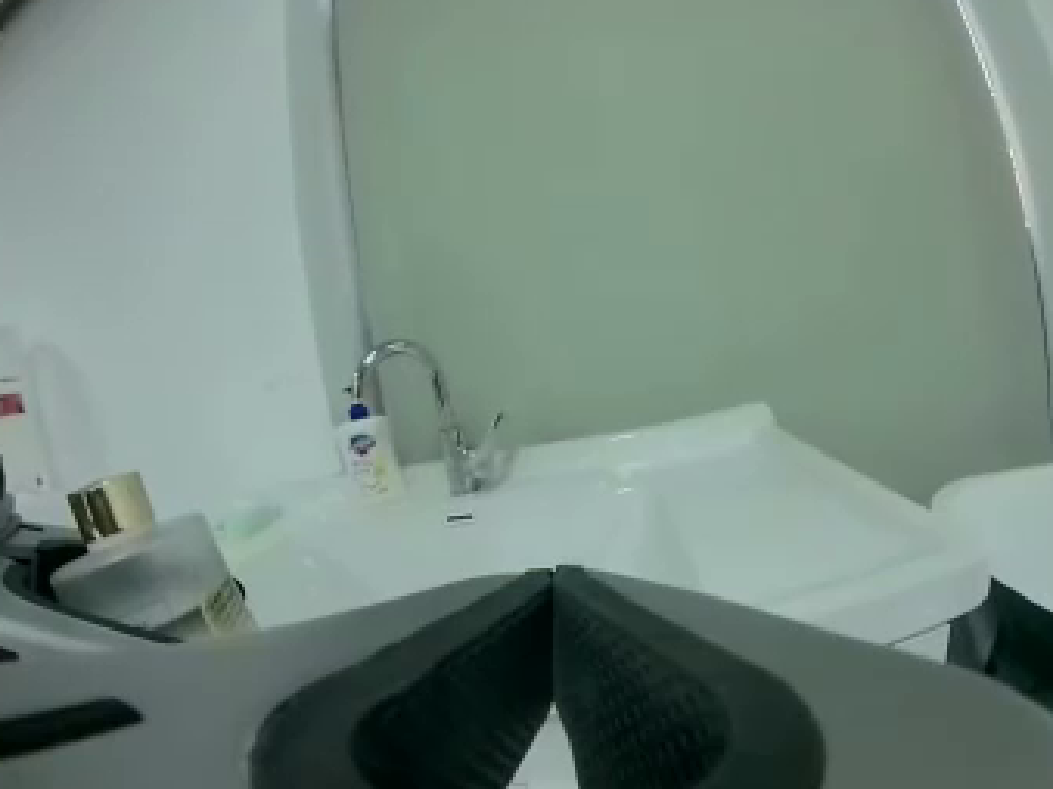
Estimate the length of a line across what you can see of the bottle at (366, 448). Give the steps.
Real size ≈ 17.4 cm
Edge pixels: (353, 398), (379, 497)
Size in the image = sqrt((379 - 353)^2 + (497 - 398)^2) = 102 px
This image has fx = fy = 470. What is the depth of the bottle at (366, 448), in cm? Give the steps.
Distance from the camera = focal length * real size / size in the image = 470 * 17.4 / 102 = 80.2 cm
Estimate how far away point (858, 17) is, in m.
0.849
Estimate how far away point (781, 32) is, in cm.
87.3
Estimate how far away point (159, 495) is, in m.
0.918
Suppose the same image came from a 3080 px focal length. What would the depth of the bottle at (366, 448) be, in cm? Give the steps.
Distance from the camera = focal length * real size / size in the image = 3080 * 17.4 / 102 = 525.4 cm
